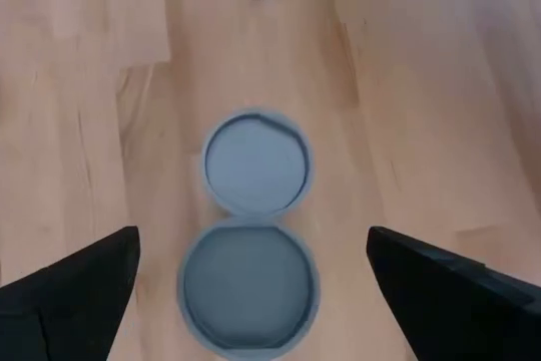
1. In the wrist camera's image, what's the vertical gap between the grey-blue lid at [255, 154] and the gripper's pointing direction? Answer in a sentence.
In the eye-in-hand camera, the up/down gap between the gripper's aim and the grey-blue lid at [255, 154] is 0.4 cm up.
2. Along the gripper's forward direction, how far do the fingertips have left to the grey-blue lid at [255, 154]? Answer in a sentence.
The axial distance from the jaws to the grey-blue lid at [255, 154] is 8.6 cm.
